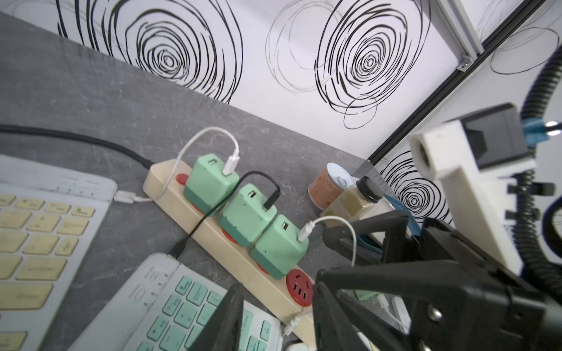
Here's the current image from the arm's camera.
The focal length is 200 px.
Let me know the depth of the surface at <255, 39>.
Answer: approximately 43.8 cm
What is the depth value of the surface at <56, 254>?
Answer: approximately 14.9 cm
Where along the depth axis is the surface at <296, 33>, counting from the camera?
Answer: approximately 45.1 cm
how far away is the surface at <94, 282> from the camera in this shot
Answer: approximately 15.4 cm
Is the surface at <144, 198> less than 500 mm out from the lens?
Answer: yes
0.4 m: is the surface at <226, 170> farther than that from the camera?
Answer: no
